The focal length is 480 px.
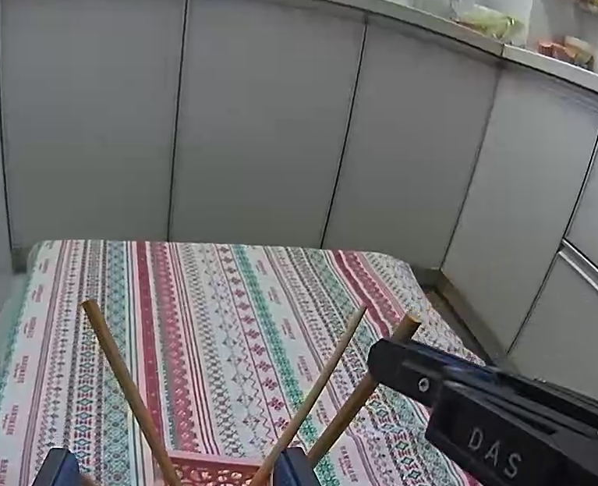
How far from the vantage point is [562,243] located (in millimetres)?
983

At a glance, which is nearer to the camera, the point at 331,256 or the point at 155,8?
the point at 331,256

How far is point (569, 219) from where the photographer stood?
3.166ft

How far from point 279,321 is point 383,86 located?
2.484 ft

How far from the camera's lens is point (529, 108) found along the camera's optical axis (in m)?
1.09

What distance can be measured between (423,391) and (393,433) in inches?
12.94

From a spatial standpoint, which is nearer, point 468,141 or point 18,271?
point 18,271

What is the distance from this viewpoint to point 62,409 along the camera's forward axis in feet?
1.29

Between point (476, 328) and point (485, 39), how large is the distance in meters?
0.77

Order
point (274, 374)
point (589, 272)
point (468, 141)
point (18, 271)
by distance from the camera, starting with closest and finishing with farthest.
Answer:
point (274, 374) → point (589, 272) → point (18, 271) → point (468, 141)

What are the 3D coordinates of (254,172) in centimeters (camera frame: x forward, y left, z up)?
(115.0, 10.2, 17.0)

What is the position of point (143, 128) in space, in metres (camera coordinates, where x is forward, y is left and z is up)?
(1.025, 0.336, 0.268)

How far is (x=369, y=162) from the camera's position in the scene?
1.22 m

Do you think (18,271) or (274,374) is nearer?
(274,374)

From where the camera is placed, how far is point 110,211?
1091 mm

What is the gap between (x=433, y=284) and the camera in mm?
1471

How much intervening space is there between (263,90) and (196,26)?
21.0 centimetres

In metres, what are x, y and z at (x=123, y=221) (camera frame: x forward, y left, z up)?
(1.115, 0.422, 0.059)

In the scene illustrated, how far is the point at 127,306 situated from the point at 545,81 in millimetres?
1072

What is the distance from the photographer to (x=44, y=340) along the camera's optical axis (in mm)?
471

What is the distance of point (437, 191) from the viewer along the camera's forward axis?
1.31m

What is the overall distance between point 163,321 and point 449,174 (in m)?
0.99

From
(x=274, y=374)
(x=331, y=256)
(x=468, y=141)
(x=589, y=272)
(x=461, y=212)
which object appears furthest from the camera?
(x=461, y=212)
